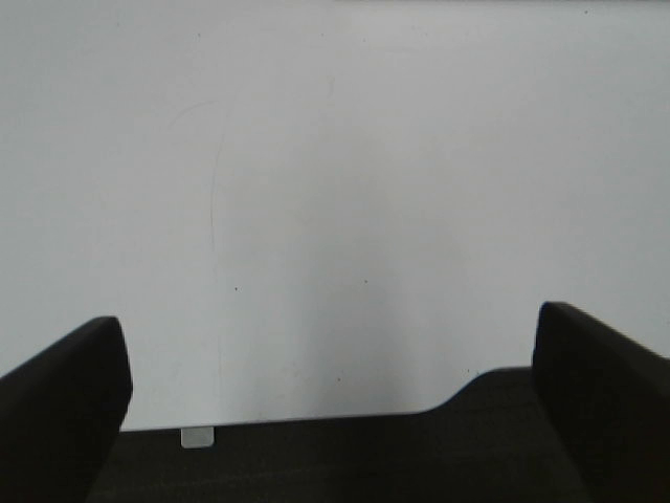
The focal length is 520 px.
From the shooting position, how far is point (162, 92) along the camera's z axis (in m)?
0.43

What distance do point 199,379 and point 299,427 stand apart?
0.07m

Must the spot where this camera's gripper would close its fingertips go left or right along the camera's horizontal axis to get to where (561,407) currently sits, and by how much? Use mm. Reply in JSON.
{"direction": "right", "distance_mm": 48}

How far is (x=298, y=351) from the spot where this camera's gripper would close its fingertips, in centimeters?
23.2

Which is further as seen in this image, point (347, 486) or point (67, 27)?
point (67, 27)

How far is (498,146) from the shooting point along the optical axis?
420 mm

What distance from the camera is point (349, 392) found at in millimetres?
337

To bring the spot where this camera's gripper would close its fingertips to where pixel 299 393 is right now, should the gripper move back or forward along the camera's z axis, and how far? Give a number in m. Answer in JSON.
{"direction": "forward", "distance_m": 0.215}

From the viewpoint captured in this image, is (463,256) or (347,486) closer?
(347,486)

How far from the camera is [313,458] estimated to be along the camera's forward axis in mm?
330

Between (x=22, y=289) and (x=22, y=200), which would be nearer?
(x=22, y=289)

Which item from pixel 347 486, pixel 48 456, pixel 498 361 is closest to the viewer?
pixel 48 456

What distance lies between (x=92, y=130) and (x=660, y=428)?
422mm

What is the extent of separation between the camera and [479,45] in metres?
0.46

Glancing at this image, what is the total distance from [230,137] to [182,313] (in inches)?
5.71

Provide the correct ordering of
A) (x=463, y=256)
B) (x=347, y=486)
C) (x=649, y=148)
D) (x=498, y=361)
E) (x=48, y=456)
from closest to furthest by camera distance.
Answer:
(x=48, y=456) < (x=347, y=486) < (x=498, y=361) < (x=463, y=256) < (x=649, y=148)

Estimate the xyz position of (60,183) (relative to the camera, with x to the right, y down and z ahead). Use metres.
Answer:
(-0.204, -0.033, 0.390)

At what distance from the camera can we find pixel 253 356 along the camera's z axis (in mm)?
344

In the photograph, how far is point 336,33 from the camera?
462 mm

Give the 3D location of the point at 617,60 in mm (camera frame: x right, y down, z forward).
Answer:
(251, -149, 462)

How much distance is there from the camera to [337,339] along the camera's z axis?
35.1 cm

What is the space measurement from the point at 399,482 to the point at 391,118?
26.9 centimetres

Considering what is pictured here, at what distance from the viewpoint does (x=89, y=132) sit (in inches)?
16.12

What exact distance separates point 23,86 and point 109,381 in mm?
403

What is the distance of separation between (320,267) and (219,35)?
23.3cm

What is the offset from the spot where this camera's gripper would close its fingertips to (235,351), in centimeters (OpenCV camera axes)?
(-6.5, 5.0, 22.4)

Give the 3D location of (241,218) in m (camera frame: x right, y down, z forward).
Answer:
(-0.069, -0.007, 0.385)
